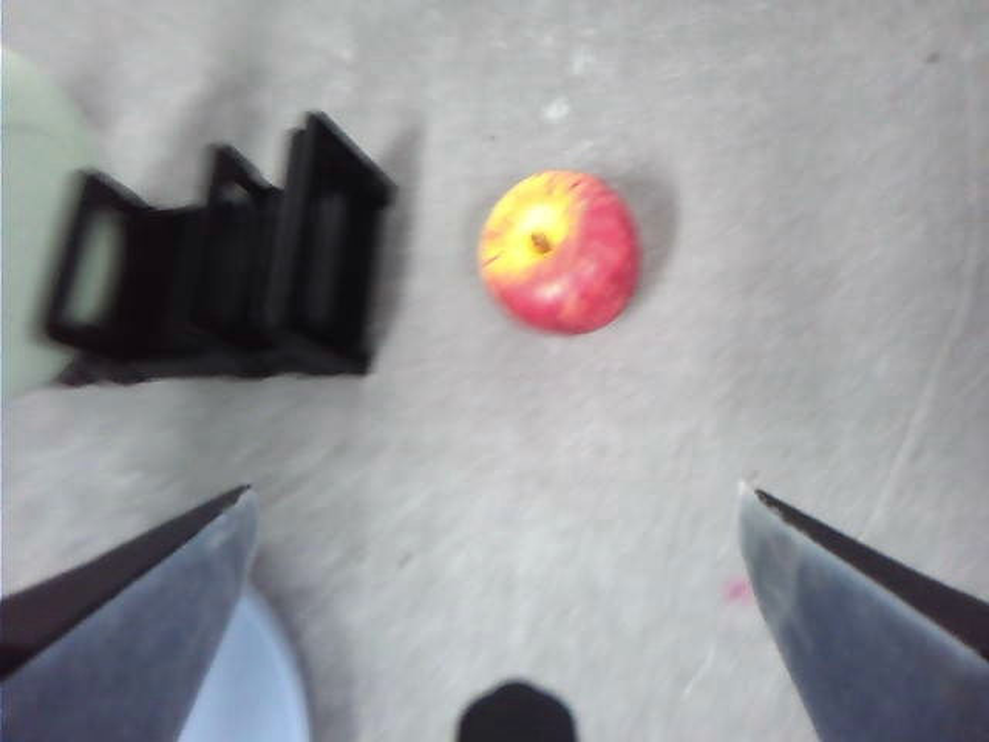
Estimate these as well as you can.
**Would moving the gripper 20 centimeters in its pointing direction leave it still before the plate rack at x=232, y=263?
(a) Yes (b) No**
a

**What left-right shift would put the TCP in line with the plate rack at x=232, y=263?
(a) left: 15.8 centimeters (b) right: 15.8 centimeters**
a

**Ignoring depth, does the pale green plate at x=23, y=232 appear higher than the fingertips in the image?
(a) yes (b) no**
a

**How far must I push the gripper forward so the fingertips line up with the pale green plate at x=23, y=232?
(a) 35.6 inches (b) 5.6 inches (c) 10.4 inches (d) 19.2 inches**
c

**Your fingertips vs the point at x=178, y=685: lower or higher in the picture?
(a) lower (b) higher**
b

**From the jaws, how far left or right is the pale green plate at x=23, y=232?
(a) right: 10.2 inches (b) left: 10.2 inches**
b

